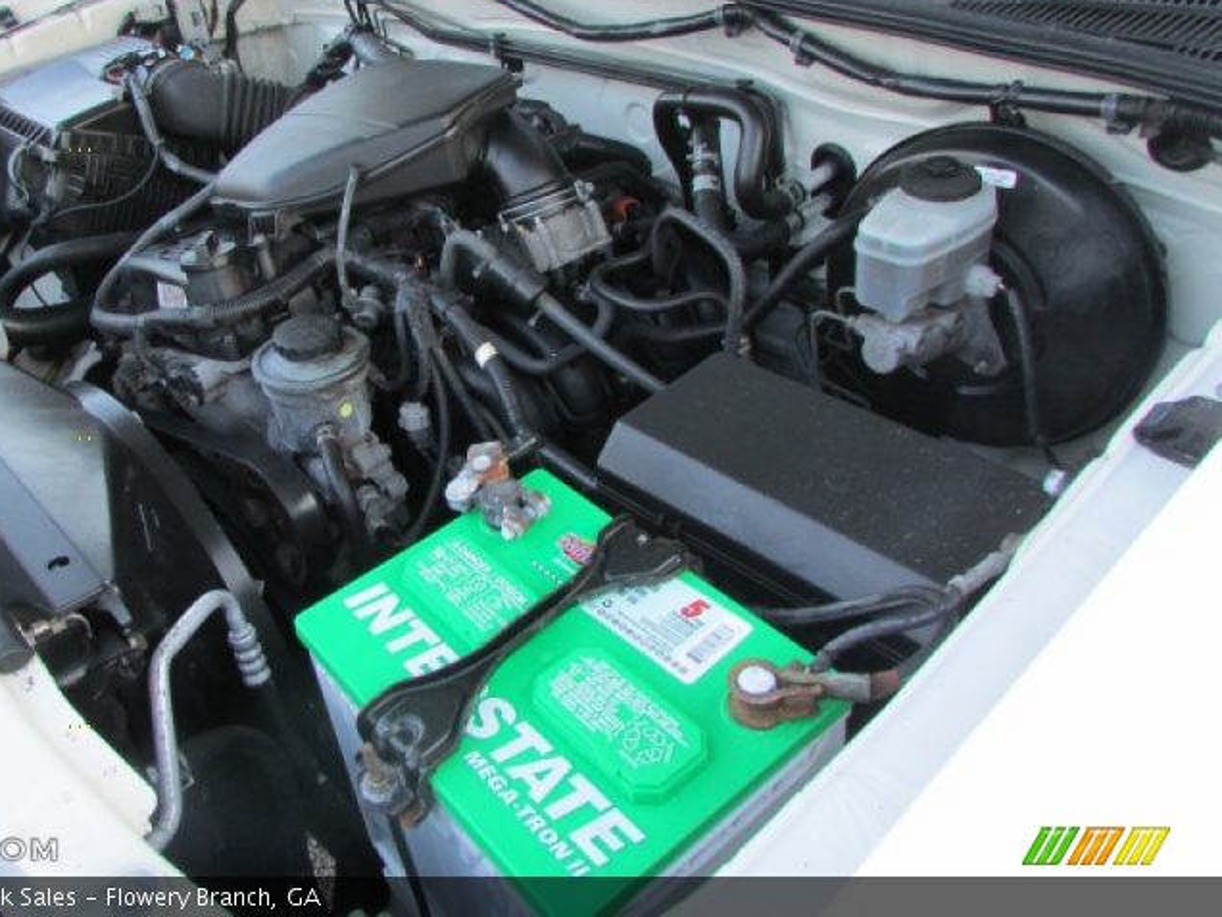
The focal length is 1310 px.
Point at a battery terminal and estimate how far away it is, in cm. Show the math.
Pixel: (798, 691)
Edge pixels: (727, 696), (900, 683)
Apparent span = √((900 − 727)² + (696 − 683)²) = 173 px
Real span ≈ 8.8 cm
Distance from the camera = focal length × real span / apparent span = 1310 × 8.8 / 173 = 66.6 cm
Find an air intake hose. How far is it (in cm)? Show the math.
Pixel: (214, 104)
Edge pixels: (148, 95), (287, 110)
Apparent span = √((287 − 148)² + (110 − 95)²) = 140 px
Real span ≈ 15.4 cm
Distance from the camera = focal length × real span / apparent span = 1310 × 15.4 / 140 = 144.1 cm
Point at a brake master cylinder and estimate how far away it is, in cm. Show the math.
Pixel: (928, 270)
Edge pixels: (919, 366), (938, 156)
Apparent span = √((938 − 919)² + (366 − 156)²) = 211 px
Real span ≈ 14.4 cm
Distance from the camera = focal length × real span / apparent span = 1310 × 14.4 / 211 = 89.4 cm
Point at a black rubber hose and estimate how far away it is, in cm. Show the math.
Pixel: (219, 306)
Edge pixels: (98, 331), (333, 264)
Apparent span = √((333 − 98)² + (331 − 264)²) = 244 px
Real span ≈ 20.7 cm
Distance from the camera = focal length × real span / apparent span = 1310 × 20.7 / 244 = 111.1 cm
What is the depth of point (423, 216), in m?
1.17
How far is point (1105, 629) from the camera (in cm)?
58.2
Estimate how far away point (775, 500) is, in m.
0.83
